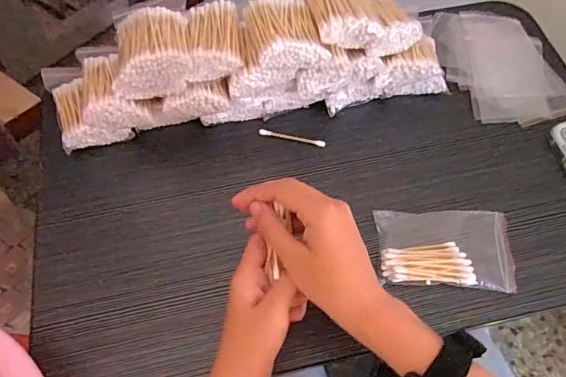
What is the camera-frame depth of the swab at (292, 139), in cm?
47.5
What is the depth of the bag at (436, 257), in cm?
41.0
